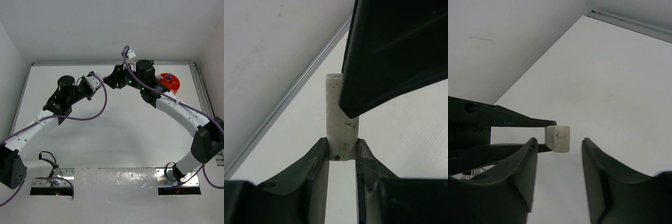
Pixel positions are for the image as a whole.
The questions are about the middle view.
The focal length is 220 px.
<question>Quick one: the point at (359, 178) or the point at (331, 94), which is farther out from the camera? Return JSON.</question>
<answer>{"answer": "point at (331, 94)"}</answer>
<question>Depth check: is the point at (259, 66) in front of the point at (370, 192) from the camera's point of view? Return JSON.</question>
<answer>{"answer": false}</answer>
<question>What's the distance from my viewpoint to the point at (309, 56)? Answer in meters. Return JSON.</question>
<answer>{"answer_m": 0.653}</answer>
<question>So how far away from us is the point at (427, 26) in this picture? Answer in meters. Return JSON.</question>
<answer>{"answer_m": 0.079}</answer>
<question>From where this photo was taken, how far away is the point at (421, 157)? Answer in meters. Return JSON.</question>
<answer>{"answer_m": 0.380}</answer>
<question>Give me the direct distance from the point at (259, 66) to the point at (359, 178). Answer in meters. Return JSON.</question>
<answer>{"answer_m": 0.532}</answer>
